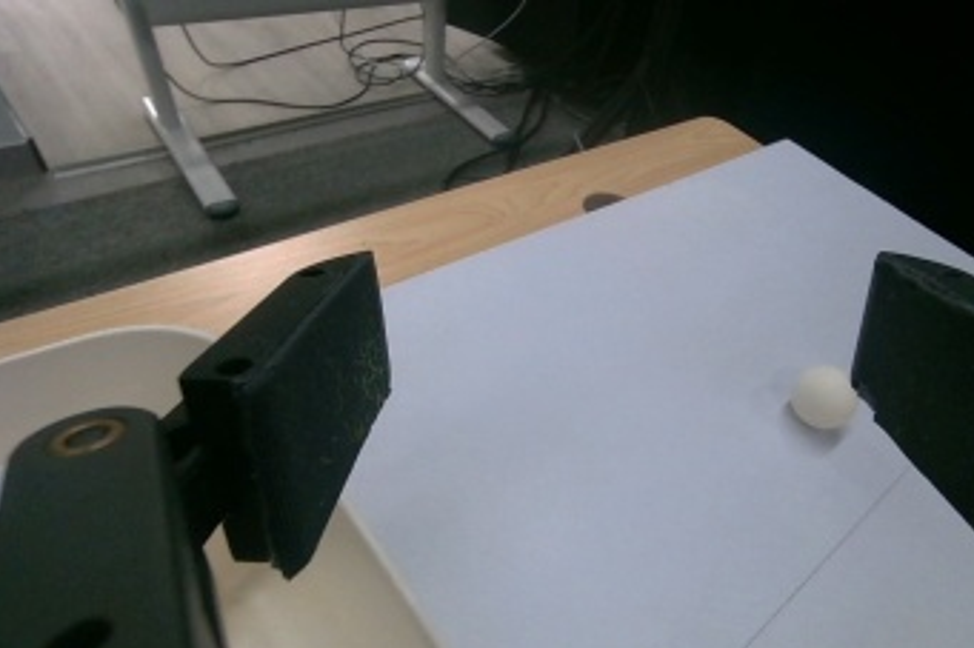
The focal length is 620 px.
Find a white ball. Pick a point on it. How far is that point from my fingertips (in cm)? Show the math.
Where the fingertips would meet: pixel (609, 315), depth ≈ 10.8 cm
White ball: pixel (824, 403), depth ≈ 37.5 cm
Forward = object depth - fingertip depth = 37.5 - 10.8 = 26.7 cm
Right of the fingertips ≈ 14.2 cm
Down from the fingertips ≈ 4.2 cm
Distance = sqrt(forward^2 + right^2 + down^2) = sqrt(26.7^2 + 14.2^2 + 4.2^2) = 30.5 cm
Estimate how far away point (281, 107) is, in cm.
181.6
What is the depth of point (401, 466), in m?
0.32
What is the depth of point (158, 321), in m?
0.39
